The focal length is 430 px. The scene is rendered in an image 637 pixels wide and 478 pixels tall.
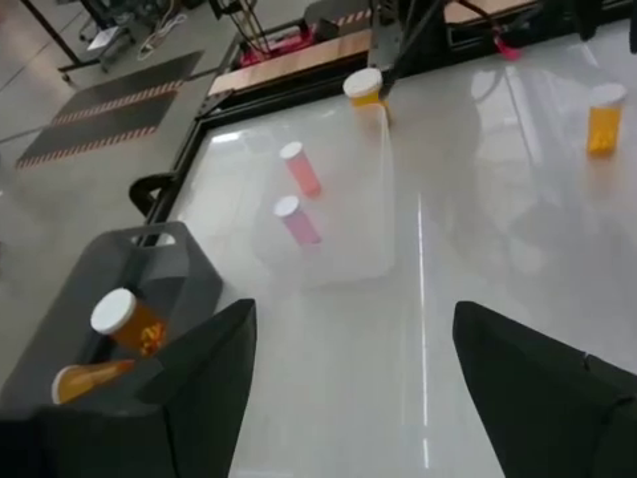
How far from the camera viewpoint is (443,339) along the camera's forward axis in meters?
0.338

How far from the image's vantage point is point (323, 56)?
0.688m

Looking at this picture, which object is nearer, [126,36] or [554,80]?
[554,80]

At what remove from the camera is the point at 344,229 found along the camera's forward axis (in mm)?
452

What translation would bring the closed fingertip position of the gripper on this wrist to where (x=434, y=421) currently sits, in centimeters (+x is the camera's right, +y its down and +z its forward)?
(7.2, 11.0, 19.3)

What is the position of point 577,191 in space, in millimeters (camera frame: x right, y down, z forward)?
(227, -41, 375)

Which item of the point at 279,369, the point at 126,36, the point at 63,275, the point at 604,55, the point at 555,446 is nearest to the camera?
the point at 555,446

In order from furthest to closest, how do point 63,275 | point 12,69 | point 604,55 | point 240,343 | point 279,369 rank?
point 12,69, point 63,275, point 604,55, point 279,369, point 240,343

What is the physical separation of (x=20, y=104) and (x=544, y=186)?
16.399 feet

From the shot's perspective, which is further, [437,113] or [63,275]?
[63,275]

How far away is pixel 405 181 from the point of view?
0.461m

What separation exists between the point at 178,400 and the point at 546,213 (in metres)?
0.384

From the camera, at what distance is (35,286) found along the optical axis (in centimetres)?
216.1

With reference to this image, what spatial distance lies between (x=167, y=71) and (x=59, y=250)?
5.541 feet

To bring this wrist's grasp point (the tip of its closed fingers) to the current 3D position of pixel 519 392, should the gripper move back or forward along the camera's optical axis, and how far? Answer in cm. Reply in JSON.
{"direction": "back", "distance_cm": 3.2}

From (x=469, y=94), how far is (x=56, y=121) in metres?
3.880

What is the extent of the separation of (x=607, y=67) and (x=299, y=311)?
414mm

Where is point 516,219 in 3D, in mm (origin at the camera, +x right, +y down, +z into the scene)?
(176, -17, 381)

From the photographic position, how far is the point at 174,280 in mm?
497

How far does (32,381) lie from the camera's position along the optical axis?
38.6 cm

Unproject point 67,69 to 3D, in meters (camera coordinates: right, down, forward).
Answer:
(-2.431, -1.634, 4.125)

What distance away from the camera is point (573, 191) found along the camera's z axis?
14.82 inches

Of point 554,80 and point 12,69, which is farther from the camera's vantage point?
point 12,69

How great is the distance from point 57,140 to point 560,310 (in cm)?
374.4

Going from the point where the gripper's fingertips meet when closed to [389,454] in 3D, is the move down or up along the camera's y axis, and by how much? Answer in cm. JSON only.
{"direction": "down", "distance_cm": 13.2}

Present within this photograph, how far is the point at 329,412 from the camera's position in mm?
336

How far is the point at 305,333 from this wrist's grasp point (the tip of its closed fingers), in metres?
0.289
